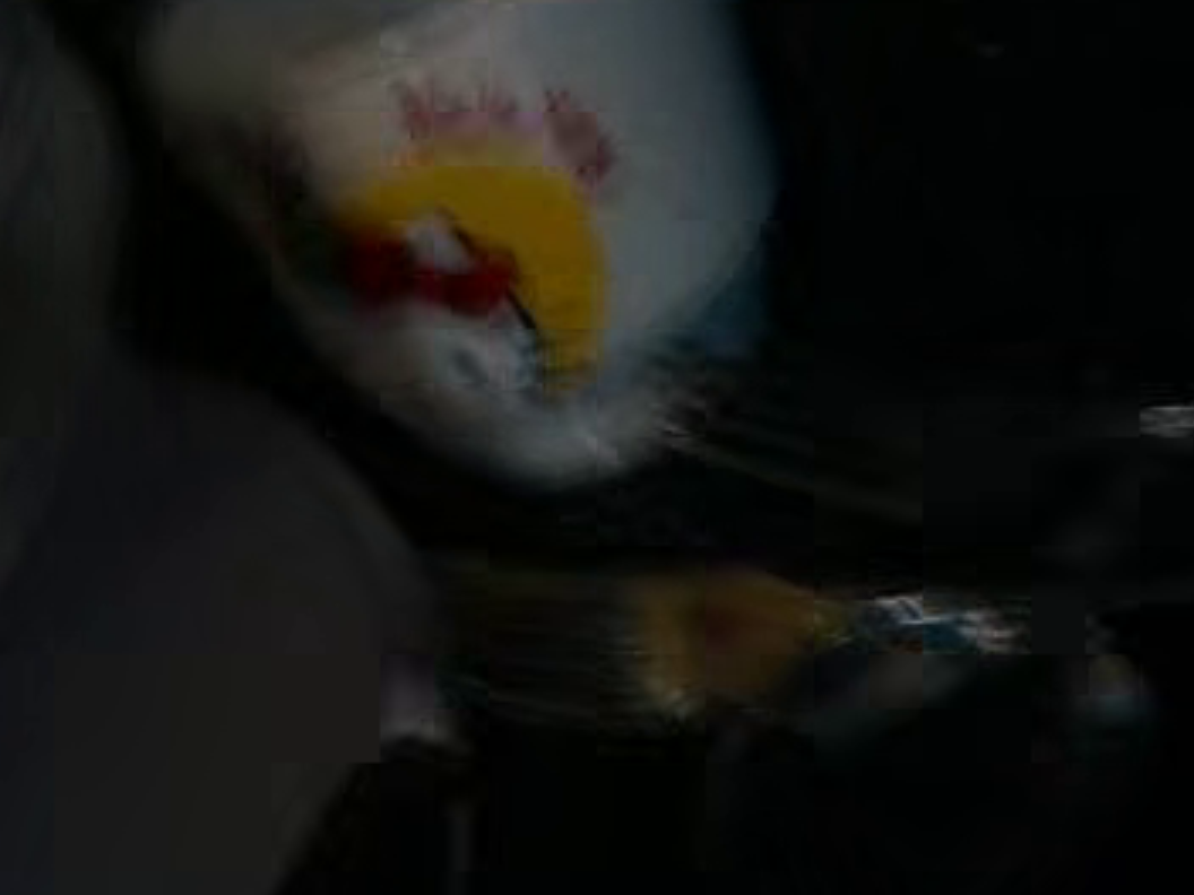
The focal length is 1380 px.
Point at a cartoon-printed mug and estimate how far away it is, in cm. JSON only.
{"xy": [456, 66], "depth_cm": 17.7}
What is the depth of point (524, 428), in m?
0.211
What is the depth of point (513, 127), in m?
0.182
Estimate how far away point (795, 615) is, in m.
0.166
